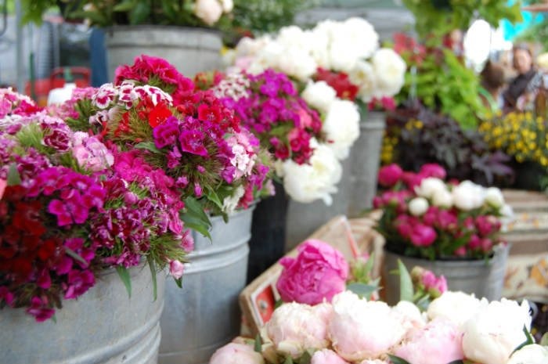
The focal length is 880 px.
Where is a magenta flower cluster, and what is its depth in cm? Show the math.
Position in the image: (276, 115)
Edges: (244, 74), (311, 153)
Span in the image = sqrt((311 - 244)**2 + (153 - 74)**2) = 104 px
Physical span ~ 22.2 cm
Distance = focal length * physical span / span in the image = 880 * 22.2 / 104 = 187.8 cm
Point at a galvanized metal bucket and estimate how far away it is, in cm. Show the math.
Position in the image: (453, 274)
Edges: (383, 275), (503, 274)
Span in the image = sqrt((503 - 383)**2 + (275 - 274)**2) = 120 px
Physical span ~ 31.8 cm
Distance = focal length * physical span / span in the image = 880 * 31.8 / 120 = 233.2 cm
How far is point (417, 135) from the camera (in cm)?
312.7
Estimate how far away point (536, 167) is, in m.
3.239
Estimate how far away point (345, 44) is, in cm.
246.1
